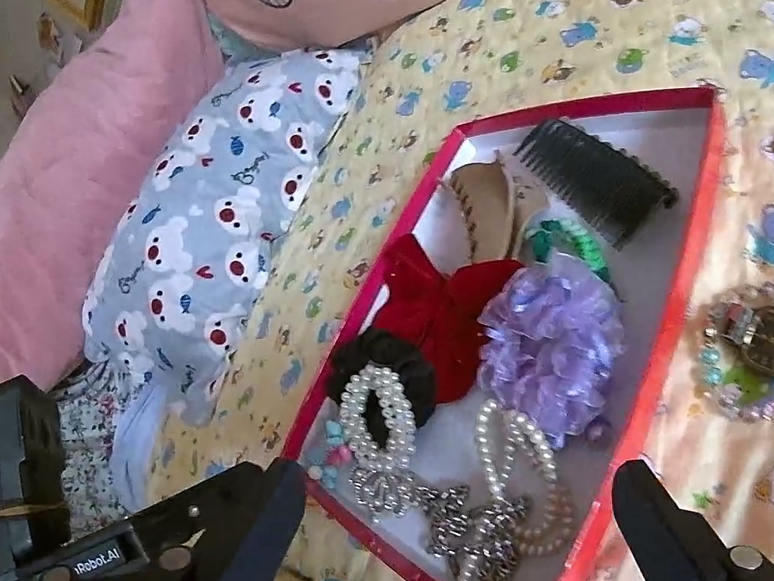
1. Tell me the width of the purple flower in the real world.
64 millimetres
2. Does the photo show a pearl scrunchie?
yes
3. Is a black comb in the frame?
yes
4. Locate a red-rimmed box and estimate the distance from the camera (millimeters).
(686, 274), 180 millimetres
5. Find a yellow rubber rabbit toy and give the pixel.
no yellow rubber rabbit toy visible
